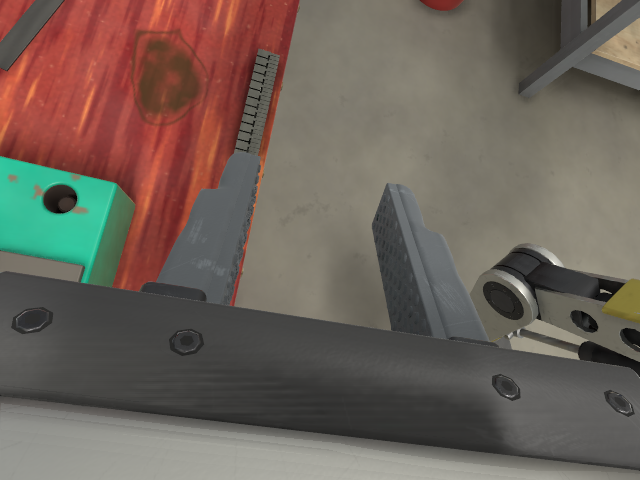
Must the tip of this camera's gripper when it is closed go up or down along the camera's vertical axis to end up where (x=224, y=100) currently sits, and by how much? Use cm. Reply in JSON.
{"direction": "up", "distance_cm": 8.8}

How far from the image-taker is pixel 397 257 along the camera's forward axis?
120 mm

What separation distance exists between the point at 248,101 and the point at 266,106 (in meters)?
0.014

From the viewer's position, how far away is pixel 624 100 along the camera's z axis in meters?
1.432

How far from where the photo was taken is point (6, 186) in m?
0.220

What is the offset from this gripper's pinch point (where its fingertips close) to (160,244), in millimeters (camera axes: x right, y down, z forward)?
(-109, 21, 125)

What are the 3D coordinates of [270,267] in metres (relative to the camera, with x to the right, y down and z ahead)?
(-0.124, 0.069, 1.017)

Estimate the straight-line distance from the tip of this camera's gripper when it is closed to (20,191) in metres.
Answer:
0.178

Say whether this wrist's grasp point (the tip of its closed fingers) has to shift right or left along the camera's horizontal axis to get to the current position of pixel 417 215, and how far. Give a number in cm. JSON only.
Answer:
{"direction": "right", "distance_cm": 3.2}

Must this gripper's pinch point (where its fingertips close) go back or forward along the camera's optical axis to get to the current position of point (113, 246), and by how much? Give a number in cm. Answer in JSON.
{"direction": "forward", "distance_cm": 9.8}

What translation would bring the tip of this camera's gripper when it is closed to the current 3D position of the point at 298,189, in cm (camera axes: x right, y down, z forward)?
(-5.7, -11.6, 92.4)

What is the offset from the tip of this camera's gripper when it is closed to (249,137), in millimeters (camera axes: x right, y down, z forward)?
(-52, -58, 146)

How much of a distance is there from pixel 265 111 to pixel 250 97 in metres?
0.016

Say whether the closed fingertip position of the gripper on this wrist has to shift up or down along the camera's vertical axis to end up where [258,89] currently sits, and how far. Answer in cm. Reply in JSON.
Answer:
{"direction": "up", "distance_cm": 9.6}

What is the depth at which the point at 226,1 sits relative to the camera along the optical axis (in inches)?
12.84

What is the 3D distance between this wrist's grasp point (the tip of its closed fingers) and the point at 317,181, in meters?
0.952

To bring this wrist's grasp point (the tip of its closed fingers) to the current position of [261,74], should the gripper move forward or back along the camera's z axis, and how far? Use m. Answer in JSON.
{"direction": "forward", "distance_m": 0.161}

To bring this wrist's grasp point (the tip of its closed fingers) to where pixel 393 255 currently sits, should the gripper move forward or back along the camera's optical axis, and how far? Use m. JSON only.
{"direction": "back", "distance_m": 0.027}

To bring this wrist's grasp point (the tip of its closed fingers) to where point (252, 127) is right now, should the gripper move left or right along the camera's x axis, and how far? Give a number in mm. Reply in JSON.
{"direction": "left", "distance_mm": 50}

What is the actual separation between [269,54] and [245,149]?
82 mm
